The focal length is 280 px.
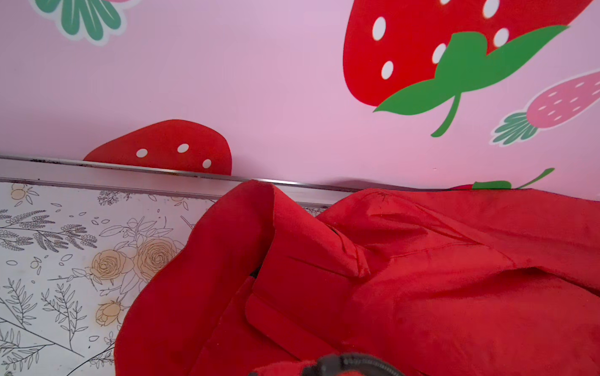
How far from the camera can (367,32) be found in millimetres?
222

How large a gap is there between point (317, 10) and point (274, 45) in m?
0.04

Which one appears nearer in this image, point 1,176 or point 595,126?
point 1,176

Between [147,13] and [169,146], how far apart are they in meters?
0.12

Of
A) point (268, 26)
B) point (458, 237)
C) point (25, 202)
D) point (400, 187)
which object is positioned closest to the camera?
point (268, 26)

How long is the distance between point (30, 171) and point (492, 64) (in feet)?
1.36

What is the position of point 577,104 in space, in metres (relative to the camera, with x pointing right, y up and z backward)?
(0.261, 0.072, -0.311)

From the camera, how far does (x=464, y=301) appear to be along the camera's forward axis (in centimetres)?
30.3

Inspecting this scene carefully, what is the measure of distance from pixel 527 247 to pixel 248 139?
0.36 m

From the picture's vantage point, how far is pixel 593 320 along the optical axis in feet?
1.11

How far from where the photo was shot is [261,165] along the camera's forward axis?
0.32 metres

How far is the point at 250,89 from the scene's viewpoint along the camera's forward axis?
0.799ft

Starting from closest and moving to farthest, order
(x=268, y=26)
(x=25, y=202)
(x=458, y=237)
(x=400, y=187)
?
(x=268, y=26) < (x=25, y=202) < (x=458, y=237) < (x=400, y=187)

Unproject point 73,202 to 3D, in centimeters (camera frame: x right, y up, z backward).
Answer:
(-20.9, -1.2, -24.1)

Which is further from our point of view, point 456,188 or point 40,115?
point 456,188

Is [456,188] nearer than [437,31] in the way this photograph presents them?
No

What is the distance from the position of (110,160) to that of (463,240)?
1.288ft

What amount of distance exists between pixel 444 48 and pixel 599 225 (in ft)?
1.30

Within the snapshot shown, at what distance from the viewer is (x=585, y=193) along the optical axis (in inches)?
18.30

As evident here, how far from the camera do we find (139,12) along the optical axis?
185 mm

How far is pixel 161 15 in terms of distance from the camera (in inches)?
7.44

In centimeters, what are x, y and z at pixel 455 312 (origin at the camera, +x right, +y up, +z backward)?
(15.3, -11.7, -29.2)

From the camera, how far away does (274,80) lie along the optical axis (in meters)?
0.24
